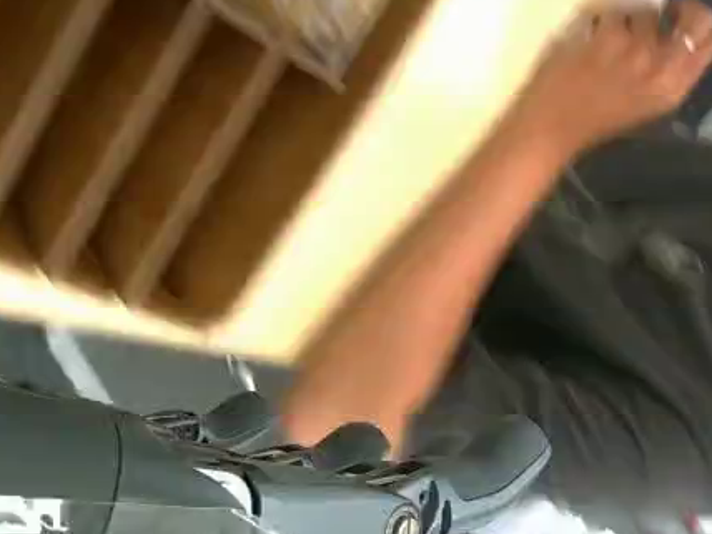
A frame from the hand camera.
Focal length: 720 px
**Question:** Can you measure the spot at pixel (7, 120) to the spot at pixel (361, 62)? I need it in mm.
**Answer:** approximately 116 mm

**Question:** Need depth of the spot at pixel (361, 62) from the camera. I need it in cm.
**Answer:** approximately 25.6 cm

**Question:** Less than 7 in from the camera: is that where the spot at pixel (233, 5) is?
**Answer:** no

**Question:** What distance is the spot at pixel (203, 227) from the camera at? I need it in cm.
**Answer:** approximately 27.9 cm

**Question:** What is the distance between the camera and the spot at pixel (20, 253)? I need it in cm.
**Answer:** approximately 24.6 cm

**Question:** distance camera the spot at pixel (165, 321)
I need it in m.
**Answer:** approximately 0.276 m

